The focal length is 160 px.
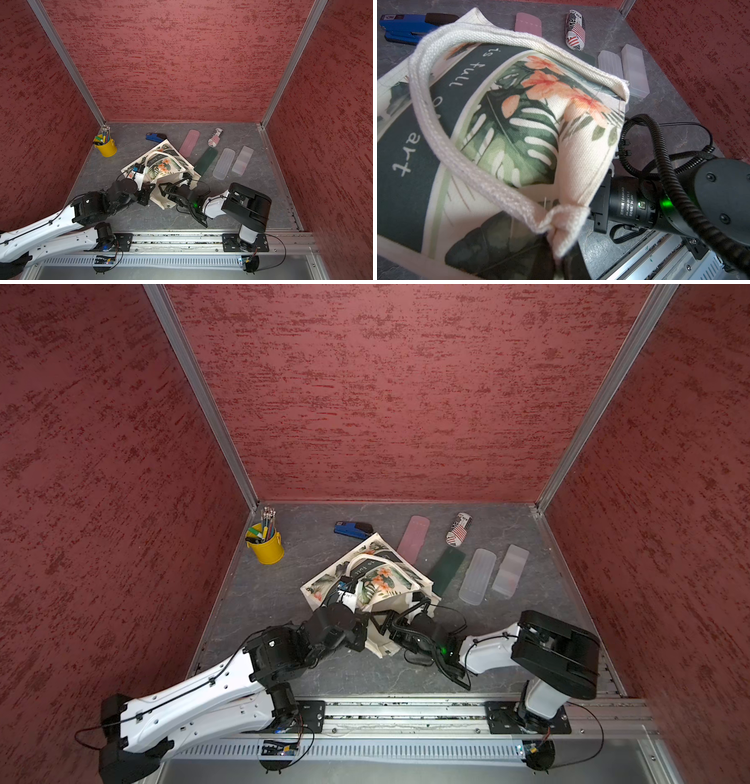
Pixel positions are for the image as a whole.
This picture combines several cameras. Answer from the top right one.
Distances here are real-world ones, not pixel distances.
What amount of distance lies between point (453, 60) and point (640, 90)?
484mm

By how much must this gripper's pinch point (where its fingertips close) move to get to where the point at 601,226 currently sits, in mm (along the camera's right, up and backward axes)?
(43, -35, -72)

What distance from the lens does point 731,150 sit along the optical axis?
1.878 feet

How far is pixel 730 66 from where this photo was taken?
0.52 metres

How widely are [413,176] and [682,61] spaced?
82.4cm

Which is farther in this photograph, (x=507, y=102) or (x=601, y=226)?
(x=601, y=226)

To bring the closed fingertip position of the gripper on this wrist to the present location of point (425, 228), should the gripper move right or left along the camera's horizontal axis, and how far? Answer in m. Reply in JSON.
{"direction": "left", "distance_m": 0.077}

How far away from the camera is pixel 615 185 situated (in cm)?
19.5

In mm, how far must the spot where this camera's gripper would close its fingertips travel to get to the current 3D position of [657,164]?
87

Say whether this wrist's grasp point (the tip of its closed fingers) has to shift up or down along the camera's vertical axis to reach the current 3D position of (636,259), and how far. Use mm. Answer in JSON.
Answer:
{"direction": "down", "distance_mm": 167}

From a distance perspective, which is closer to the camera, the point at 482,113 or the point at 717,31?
the point at 482,113

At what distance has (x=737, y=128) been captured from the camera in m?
0.55

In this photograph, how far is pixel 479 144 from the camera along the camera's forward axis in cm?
10.1

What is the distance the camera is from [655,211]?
181 mm

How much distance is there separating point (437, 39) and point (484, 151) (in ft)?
0.41

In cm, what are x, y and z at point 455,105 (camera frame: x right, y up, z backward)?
(-8.2, 2.4, -11.6)

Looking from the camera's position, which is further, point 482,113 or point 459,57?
point 459,57

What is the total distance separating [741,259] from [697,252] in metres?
0.39

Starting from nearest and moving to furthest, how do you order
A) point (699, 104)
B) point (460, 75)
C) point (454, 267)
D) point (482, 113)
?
1. point (454, 267)
2. point (482, 113)
3. point (460, 75)
4. point (699, 104)

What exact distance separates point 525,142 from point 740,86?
73.2cm

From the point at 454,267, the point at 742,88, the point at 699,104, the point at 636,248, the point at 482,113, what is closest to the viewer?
the point at 454,267

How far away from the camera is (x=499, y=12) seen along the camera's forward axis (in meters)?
0.46

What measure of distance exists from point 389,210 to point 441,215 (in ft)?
0.12

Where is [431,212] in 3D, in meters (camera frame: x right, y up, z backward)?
(-0.079, -0.041, -0.091)

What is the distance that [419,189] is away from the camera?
9.6 cm

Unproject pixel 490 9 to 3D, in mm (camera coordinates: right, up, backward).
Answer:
(-216, 358, -449)

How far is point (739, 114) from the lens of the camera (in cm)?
53.3
